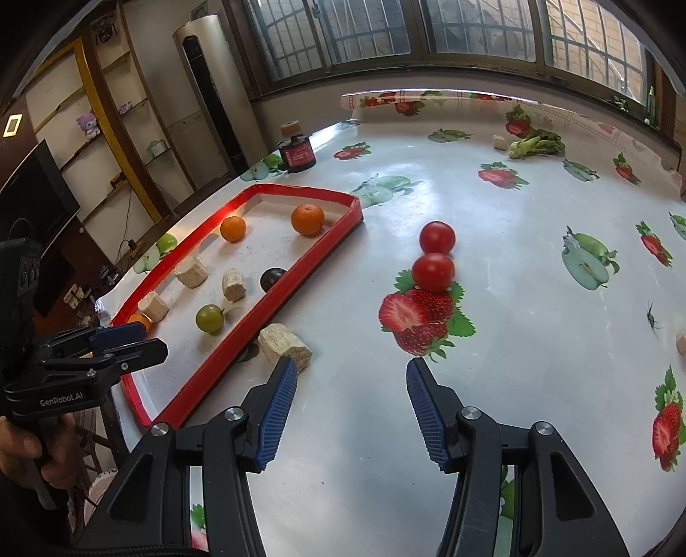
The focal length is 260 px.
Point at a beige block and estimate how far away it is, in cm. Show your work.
Position in the image: (285, 343)
Endpoints: (263, 329), (304, 370)
Apparent size = √((304 - 263)² + (370 - 329)²) = 58 px
Real size ≈ 4.2 cm
Depth = focal length × real size / apparent size = 260 × 4.2 / 58 = 18.8 cm
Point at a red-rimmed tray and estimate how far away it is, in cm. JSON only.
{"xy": [296, 274], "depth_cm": 22.1}
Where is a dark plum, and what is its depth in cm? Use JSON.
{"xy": [273, 279], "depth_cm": 22.2}
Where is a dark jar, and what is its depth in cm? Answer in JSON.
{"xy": [297, 154], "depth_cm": 40.6}
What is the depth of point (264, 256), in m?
0.280
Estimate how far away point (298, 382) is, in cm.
18.1
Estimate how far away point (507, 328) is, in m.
0.169
